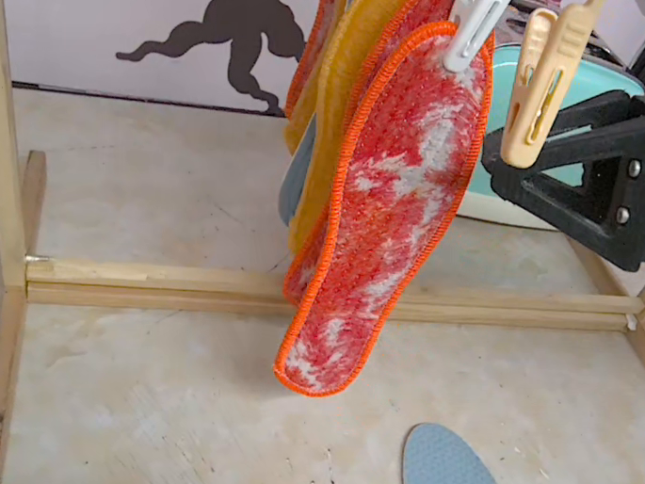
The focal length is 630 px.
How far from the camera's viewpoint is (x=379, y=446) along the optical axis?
465mm

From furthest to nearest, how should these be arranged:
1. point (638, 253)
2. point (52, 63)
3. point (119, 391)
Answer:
point (52, 63) → point (119, 391) → point (638, 253)

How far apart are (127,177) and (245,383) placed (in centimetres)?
23.0

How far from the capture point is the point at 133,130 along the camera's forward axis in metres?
0.648

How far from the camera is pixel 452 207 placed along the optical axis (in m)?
0.352

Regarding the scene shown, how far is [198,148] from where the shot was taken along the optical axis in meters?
0.662

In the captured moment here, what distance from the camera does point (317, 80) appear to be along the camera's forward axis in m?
0.383

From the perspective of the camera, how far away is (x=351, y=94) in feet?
1.164

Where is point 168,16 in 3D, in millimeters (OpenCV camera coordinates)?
(-155, -215, 687)

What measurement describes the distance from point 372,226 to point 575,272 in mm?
461

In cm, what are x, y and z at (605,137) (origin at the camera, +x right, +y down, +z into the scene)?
(12.8, -4.3, 27.7)

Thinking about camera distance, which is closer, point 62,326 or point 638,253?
point 638,253

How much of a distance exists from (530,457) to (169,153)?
0.427 meters

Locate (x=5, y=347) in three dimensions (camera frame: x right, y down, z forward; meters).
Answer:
(-0.195, 0.063, 0.407)

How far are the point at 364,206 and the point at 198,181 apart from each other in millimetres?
309

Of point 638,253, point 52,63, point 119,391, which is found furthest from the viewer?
point 52,63

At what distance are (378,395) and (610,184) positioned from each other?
0.263 metres

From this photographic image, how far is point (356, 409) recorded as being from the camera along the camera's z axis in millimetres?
483

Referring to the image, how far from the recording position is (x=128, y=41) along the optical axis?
2.260 feet

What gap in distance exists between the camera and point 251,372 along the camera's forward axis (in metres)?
0.480

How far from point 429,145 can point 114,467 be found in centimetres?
26.6

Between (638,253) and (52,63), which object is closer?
(638,253)
